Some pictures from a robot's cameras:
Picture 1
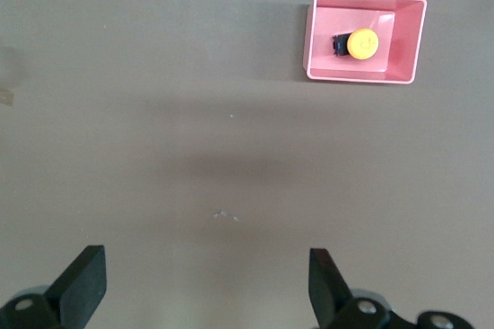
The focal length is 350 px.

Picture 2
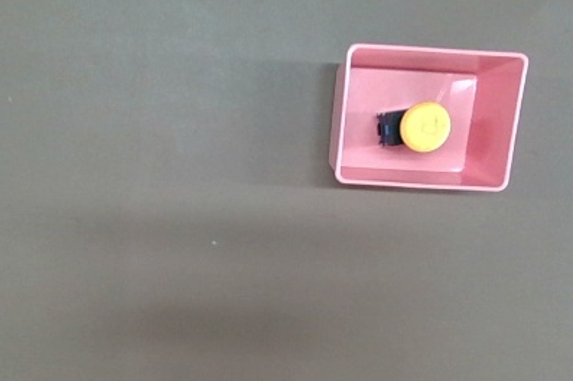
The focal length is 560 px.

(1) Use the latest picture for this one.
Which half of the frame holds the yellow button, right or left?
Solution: right
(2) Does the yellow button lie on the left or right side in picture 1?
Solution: right
